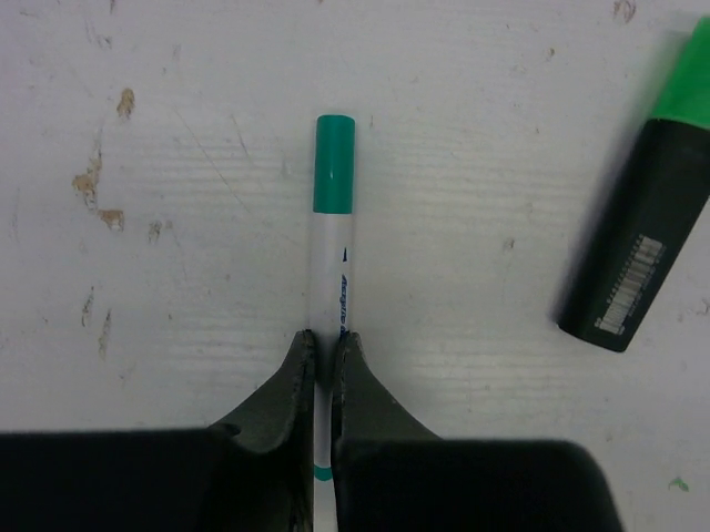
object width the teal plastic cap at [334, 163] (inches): 0.5
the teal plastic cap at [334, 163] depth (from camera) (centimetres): 13.0
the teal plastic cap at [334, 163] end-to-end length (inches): 1.2
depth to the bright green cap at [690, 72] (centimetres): 12.7
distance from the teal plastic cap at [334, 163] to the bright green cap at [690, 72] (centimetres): 10.9
